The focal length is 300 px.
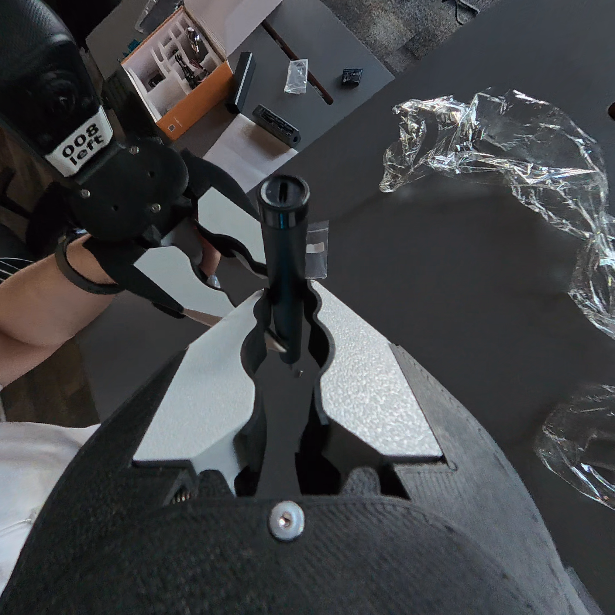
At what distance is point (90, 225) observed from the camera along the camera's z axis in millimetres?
167

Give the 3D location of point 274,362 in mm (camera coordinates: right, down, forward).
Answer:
(-35, 57, 297)

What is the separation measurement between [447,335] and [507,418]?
0.076 m

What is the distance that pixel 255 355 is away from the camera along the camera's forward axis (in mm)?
102

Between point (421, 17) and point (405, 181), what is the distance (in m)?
2.007

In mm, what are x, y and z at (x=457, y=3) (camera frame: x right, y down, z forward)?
(753, -1538, 1598)

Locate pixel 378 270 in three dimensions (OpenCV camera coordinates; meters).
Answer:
(0.066, -0.034, 0.287)

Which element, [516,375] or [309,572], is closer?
[309,572]

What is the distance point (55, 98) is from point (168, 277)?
0.089 meters

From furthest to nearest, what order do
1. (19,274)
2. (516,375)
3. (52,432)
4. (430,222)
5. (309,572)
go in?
(52,432) > (19,274) > (430,222) > (516,375) > (309,572)

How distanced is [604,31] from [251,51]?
1.032 m

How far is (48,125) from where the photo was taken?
0.415ft

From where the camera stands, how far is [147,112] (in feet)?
3.424

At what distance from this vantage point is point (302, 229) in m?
0.102

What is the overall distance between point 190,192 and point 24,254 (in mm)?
1655

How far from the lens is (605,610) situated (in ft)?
0.676

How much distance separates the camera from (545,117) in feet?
0.854

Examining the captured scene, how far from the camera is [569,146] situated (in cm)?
25.2

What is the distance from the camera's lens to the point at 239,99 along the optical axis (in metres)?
0.922

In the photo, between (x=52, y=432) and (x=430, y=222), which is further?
(x=52, y=432)

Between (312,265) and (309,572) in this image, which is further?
(312,265)

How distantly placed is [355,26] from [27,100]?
223.8 cm

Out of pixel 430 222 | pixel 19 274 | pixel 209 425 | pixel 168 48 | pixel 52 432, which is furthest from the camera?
pixel 168 48
